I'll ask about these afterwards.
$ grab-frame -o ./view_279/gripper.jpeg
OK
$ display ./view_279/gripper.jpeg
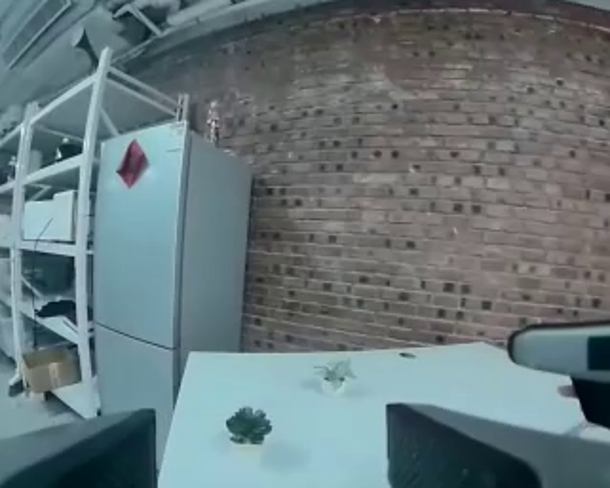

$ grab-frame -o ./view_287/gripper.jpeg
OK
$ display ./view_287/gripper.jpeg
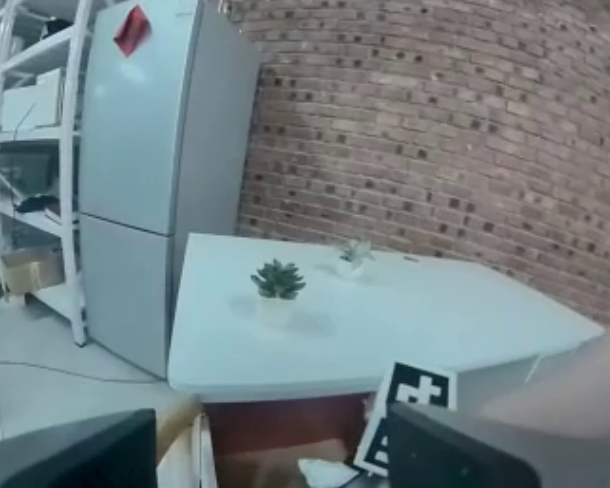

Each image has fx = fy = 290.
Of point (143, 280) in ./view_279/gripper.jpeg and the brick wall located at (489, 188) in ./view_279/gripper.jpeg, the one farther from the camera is the brick wall located at (489, 188) in ./view_279/gripper.jpeg.
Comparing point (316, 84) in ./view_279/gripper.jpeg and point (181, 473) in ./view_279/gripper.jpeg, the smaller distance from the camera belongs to point (181, 473) in ./view_279/gripper.jpeg.
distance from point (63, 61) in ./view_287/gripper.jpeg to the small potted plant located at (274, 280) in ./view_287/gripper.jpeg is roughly 1634 mm
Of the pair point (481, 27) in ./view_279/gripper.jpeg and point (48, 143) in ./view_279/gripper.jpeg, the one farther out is point (48, 143) in ./view_279/gripper.jpeg.
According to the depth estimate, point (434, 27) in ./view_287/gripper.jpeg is 1029 mm from the camera.
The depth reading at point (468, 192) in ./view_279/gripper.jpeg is 1152 mm.
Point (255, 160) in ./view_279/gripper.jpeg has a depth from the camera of 1453 mm.
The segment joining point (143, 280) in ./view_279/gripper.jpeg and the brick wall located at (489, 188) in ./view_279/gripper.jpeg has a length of 1428 mm.
